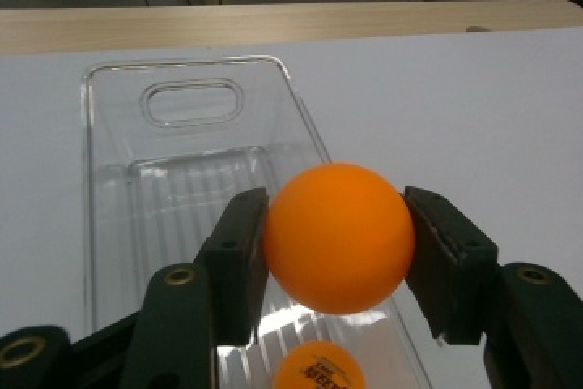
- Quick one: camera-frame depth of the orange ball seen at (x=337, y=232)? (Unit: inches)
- The orange ball seen at (x=337, y=232) appears at a camera distance of 3.0 in.
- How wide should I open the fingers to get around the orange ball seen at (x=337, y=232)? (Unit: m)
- The real-world width of the orange ball seen at (x=337, y=232) is close to 0.035 m.
